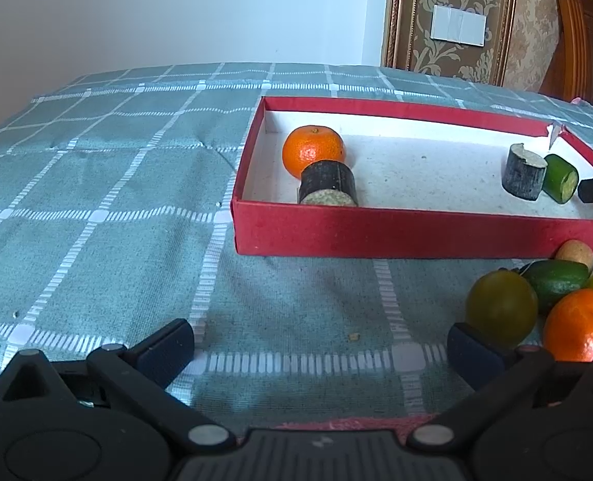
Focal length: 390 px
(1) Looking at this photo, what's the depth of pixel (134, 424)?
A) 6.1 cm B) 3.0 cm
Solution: A
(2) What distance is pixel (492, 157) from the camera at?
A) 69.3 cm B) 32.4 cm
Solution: B
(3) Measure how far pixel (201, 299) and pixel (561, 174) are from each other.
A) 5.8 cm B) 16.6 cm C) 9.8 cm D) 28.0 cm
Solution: D
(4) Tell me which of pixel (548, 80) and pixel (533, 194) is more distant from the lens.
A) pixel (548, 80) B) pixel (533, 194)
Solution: A
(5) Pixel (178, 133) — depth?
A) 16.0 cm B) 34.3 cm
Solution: B
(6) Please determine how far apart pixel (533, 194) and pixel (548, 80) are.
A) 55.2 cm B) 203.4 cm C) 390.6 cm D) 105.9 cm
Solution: D
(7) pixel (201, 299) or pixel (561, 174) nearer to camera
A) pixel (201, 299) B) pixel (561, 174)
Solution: A
